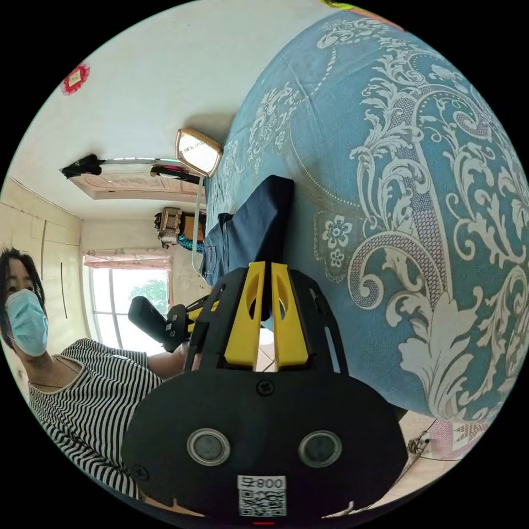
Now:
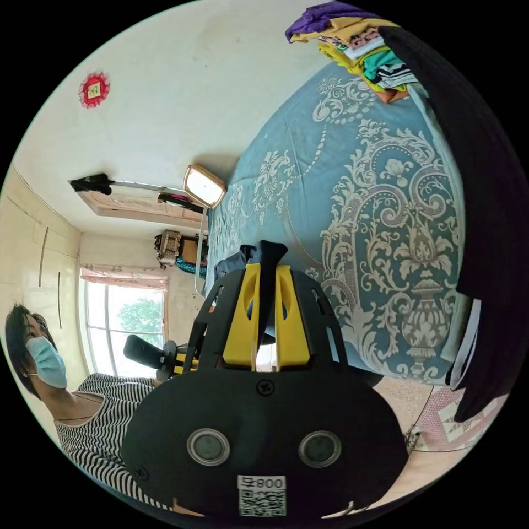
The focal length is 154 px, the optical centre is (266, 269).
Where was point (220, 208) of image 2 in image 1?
[216, 173]
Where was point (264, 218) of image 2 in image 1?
[260, 164]
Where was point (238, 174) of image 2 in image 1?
[233, 131]
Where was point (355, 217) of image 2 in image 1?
[411, 120]
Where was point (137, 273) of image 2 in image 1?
[139, 254]
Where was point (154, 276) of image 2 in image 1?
[157, 256]
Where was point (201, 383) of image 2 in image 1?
on the gripper
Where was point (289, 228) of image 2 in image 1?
[294, 161]
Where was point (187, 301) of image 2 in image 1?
[191, 280]
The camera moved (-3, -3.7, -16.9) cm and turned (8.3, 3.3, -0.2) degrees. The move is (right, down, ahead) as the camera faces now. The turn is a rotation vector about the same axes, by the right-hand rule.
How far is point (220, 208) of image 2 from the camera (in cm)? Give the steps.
In image 1: (216, 173)
Lens distortion: too large to triangulate
Estimated depth: about 118.8 cm
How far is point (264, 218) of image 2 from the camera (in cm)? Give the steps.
In image 1: (260, 164)
Lens distortion: too large to triangulate
Estimated depth: about 56.6 cm
